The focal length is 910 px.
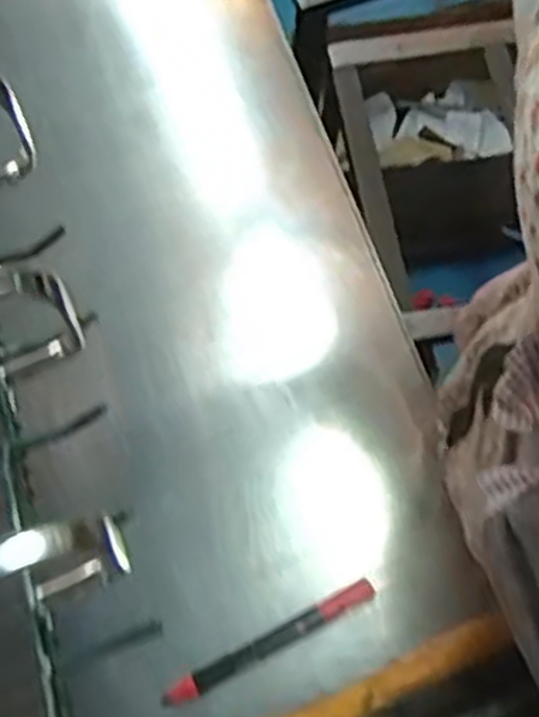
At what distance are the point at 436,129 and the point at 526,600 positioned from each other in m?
0.96

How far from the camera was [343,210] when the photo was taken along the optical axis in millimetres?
754

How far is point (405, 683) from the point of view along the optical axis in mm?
559

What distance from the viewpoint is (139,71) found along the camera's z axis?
79.3 centimetres

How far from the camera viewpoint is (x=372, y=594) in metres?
0.65

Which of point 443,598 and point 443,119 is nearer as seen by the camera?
point 443,598

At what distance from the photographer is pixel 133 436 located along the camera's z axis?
78.7 cm

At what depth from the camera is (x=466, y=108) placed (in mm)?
1293

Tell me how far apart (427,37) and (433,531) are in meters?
0.48

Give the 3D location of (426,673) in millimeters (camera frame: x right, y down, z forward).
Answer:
(96, 191, 563)

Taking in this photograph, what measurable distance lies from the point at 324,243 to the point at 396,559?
0.27m

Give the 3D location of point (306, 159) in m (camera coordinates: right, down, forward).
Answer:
(0.030, -0.164, 0.732)

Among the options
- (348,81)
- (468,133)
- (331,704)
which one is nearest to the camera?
(331,704)

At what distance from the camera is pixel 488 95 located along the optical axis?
4.331 feet

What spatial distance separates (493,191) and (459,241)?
0.410 feet

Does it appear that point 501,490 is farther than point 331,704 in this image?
No

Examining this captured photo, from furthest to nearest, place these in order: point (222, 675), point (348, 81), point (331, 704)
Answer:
point (348, 81) → point (222, 675) → point (331, 704)

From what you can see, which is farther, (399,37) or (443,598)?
(399,37)

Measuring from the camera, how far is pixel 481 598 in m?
0.67

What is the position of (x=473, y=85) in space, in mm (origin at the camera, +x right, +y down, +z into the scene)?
(307, -412, 1335)

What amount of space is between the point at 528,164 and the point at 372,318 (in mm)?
549

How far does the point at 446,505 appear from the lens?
69.5 cm

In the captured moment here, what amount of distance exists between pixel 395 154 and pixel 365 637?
30.51 inches
